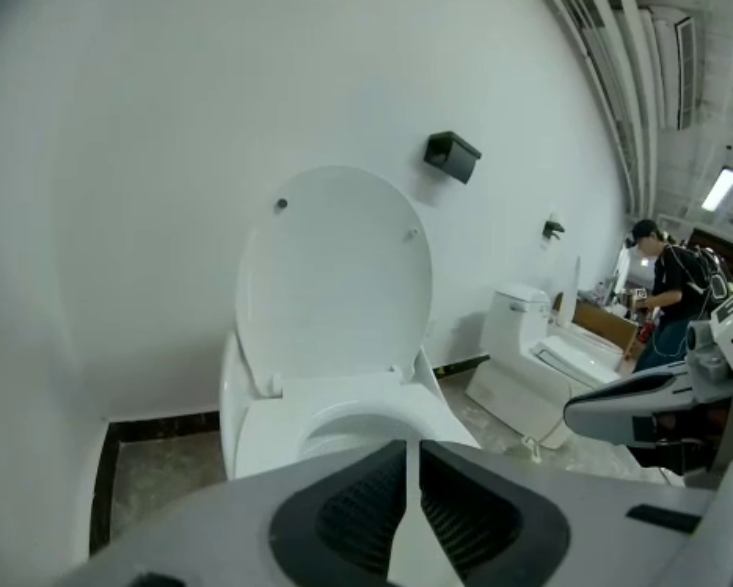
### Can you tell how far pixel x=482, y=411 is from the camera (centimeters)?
100.5 centimeters

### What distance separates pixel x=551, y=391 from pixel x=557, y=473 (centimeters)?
103.4 centimeters

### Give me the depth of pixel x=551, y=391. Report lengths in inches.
28.9 inches

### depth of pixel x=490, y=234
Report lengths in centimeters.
106.5 centimeters

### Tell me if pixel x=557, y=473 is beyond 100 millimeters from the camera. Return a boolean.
False

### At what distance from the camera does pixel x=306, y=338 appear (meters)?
0.413 meters

